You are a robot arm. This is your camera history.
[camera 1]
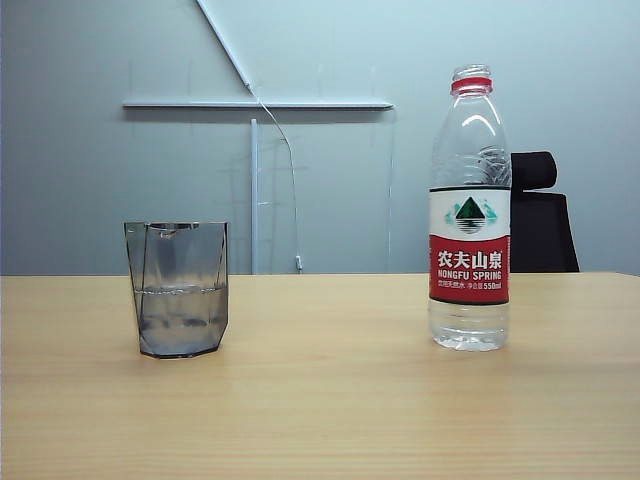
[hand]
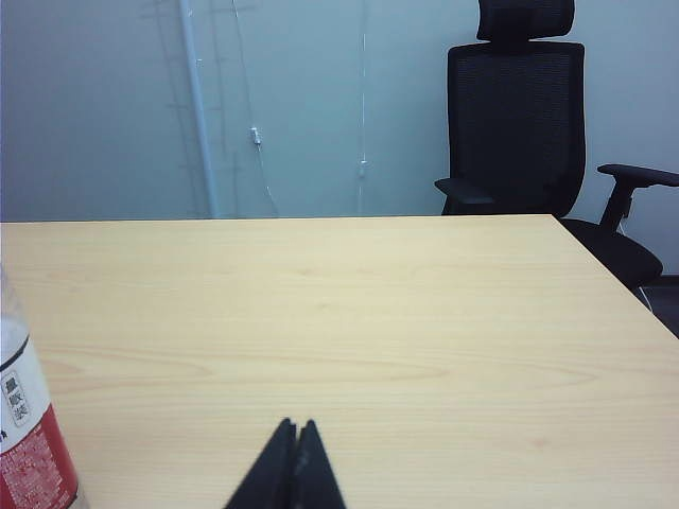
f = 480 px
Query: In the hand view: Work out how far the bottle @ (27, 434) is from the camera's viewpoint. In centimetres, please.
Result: 21
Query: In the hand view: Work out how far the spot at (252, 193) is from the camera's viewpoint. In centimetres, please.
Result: 195
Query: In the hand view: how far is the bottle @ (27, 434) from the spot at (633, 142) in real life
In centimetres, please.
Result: 207
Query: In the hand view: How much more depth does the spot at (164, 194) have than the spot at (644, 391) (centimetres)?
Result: 161
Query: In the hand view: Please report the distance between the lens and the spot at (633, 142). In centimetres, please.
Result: 181
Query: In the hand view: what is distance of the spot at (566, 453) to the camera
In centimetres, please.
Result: 31
